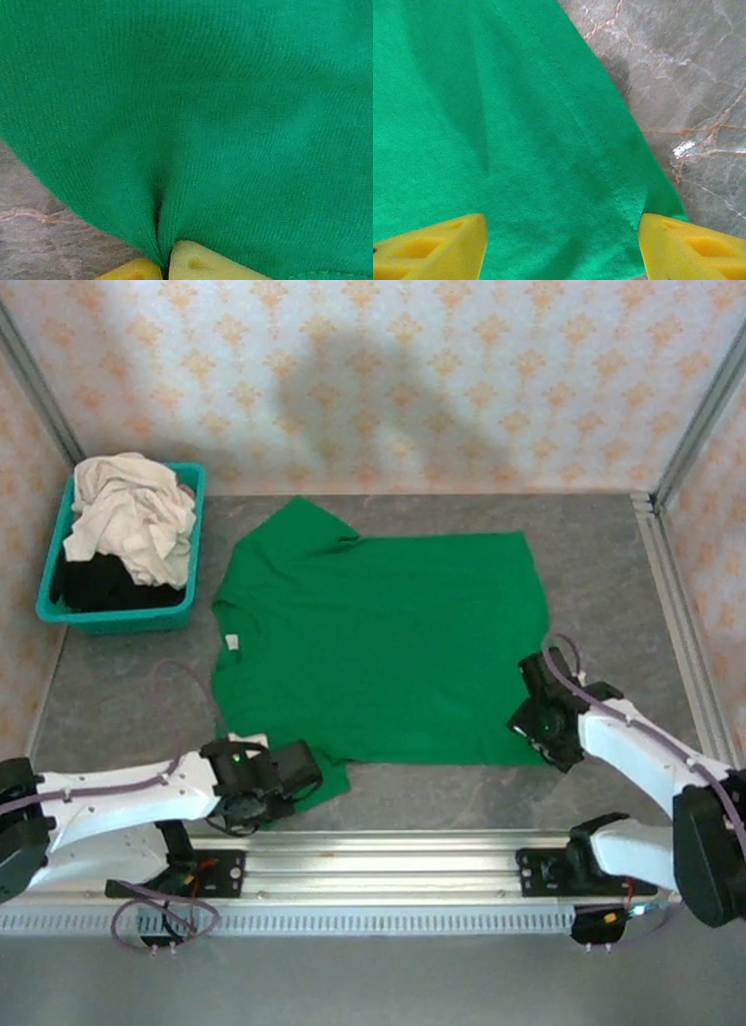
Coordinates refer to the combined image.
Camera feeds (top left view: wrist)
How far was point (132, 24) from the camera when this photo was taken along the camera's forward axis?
0.08 m

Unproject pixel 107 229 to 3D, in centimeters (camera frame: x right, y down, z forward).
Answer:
(-1.8, 2.0, 9.2)

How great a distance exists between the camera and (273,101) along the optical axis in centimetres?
8.5

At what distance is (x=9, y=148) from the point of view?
86 millimetres

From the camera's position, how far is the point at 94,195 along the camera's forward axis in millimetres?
89

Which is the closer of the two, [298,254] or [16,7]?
[16,7]

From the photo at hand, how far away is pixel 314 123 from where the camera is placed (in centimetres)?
8.9

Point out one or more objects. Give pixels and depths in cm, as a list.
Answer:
- green t-shirt (231,20): 7.7 cm

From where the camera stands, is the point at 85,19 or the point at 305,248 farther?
the point at 305,248

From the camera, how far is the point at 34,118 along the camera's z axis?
0.271 ft

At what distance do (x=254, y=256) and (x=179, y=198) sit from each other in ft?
0.08

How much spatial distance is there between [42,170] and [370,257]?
0.08 meters

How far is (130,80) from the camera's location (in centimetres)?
8.2

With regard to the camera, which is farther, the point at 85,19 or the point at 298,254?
the point at 298,254

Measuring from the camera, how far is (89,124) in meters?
0.08

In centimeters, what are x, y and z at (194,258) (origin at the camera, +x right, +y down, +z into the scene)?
(0.1, 2.4, 8.6)

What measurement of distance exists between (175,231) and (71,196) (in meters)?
0.02
